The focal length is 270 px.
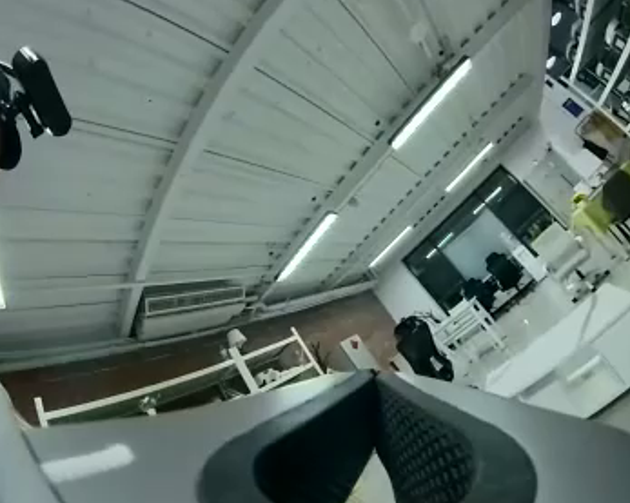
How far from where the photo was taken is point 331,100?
7.310ft

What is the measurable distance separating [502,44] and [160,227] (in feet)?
14.070

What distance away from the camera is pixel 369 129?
275.7cm

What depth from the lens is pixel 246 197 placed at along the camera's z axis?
106.06 inches

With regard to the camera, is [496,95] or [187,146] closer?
[187,146]

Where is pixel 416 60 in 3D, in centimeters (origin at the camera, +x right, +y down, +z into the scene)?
(92.4, -188.1, 220.7)

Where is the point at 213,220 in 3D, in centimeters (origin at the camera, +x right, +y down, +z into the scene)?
(-100.5, -29.4, 271.1)

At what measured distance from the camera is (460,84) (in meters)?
2.768

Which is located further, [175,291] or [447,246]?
[447,246]

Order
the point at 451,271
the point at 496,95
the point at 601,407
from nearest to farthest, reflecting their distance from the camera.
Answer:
the point at 601,407, the point at 496,95, the point at 451,271

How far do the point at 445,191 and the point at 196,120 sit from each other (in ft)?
14.038

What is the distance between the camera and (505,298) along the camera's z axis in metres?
4.169

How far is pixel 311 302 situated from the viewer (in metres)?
5.006

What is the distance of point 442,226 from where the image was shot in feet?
16.049

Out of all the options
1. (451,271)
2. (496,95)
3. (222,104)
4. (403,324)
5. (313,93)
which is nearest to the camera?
(222,104)

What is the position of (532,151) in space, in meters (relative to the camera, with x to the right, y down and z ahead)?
(4.252, -1.995, 4.146)

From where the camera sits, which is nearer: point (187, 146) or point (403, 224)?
point (187, 146)

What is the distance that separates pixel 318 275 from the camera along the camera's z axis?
5.394m

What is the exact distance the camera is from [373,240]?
509.8 centimetres

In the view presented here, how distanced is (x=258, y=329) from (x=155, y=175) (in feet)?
9.755

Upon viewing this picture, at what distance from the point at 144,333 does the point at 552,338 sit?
3820 mm

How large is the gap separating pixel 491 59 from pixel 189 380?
5.133 metres

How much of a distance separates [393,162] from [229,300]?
111.14 inches
